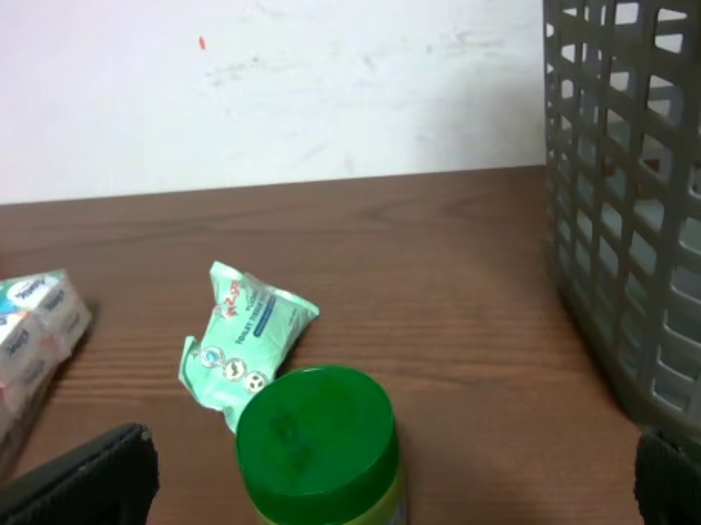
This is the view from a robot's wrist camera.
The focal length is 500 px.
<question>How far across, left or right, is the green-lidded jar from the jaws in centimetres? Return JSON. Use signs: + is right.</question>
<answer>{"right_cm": -3.0}</answer>
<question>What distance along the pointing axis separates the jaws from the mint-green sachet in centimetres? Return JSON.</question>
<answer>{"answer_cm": 22.0}</answer>
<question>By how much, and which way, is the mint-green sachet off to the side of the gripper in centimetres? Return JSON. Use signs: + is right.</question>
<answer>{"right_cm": -8.8}</answer>
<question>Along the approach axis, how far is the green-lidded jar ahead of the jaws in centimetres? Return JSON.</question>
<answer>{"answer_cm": 8.4}</answer>
